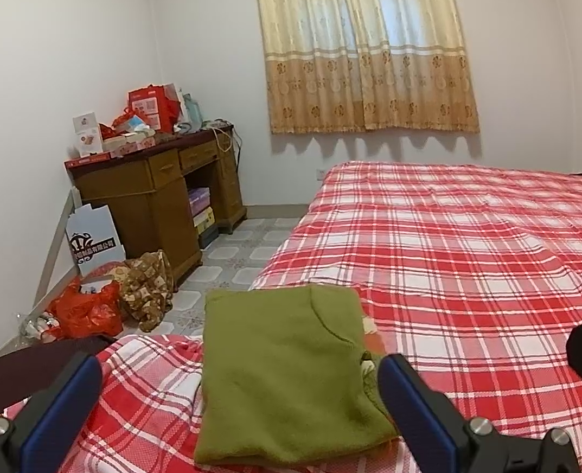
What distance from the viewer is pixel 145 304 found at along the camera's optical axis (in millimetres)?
1412

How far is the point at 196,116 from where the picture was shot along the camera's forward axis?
2.370 meters

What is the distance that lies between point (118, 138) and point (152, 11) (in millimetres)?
1534

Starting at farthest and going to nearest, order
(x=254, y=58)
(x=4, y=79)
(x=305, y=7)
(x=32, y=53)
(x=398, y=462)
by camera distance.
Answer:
1. (x=254, y=58)
2. (x=305, y=7)
3. (x=32, y=53)
4. (x=4, y=79)
5. (x=398, y=462)

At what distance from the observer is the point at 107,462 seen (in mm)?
230

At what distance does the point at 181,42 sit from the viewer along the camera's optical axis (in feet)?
7.407

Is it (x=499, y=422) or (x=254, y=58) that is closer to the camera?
(x=499, y=422)

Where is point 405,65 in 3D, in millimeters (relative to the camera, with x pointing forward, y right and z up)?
(1967, 821, 1159)

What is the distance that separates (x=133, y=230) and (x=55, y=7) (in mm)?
1501

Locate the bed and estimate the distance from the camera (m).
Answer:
[491,270], 0.555 m

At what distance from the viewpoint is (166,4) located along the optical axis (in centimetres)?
214.0

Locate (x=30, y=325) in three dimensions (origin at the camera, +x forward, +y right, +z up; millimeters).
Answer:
(1192, -1243, -421)

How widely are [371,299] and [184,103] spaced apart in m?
2.246

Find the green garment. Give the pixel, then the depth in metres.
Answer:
(290,379), 0.303 metres

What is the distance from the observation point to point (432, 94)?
199.3cm

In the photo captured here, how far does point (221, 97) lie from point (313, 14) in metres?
0.969

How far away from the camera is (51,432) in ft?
0.194

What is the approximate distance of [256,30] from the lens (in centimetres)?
212.8

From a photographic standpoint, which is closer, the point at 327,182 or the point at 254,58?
the point at 327,182
